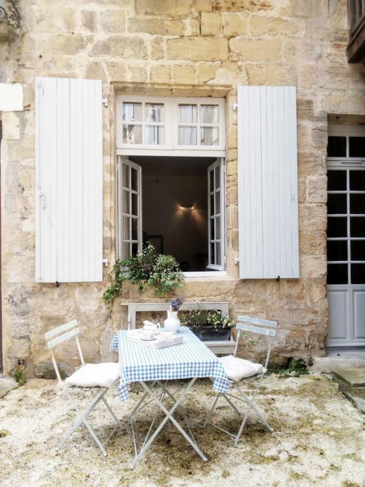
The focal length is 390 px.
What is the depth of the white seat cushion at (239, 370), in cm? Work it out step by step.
Endpoints: (219, 358), (262, 372)
Real size ≈ 34.9 cm
Apparent size = sqrt((262 - 219)^2 + (372 - 358)^2) = 45 px
Distance = focal length * real size / apparent size = 390 * 34.9 / 45 = 302.5 cm
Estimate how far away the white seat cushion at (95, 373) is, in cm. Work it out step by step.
Endpoints: (65, 378), (118, 378)
Real size ≈ 37.9 cm
Apparent size = 118 - 65 = 53 px
Distance = focal length * real size / apparent size = 390 * 37.9 / 53 = 278.9 cm
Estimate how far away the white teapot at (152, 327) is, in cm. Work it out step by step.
Endpoints: (143, 326), (160, 329)
Real size ≈ 13.6 cm
Apparent size = sqrt((160 - 143)^2 + (329 - 326)^2) = 17 px
Distance = focal length * real size / apparent size = 390 * 13.6 / 17 = 312.0 cm
